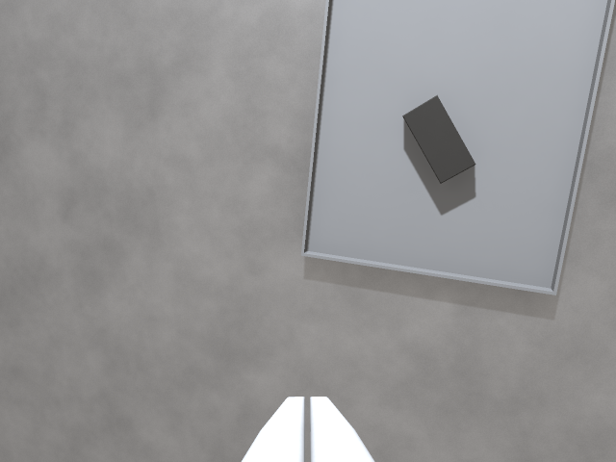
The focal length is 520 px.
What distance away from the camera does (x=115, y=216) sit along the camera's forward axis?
17.62 inches

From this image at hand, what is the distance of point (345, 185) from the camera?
1.288ft

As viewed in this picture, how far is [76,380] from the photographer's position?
0.487m

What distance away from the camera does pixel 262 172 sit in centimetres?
41.0

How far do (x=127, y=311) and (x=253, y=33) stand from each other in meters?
0.257

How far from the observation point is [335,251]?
0.403 m

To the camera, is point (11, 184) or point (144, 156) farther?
point (11, 184)

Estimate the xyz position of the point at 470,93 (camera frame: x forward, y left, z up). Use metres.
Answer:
(0.361, -0.112, 0.094)

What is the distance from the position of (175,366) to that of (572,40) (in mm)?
393

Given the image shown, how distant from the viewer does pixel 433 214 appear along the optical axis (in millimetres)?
381

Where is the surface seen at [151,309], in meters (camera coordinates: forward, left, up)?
(0.455, 0.135, -0.068)

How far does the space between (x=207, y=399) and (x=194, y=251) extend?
0.432ft

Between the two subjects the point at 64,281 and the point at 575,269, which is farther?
the point at 64,281

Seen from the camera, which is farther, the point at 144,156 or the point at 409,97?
the point at 144,156

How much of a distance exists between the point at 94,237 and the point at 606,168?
0.402 metres

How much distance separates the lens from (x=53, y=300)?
1.567ft

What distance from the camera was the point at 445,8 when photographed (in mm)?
356
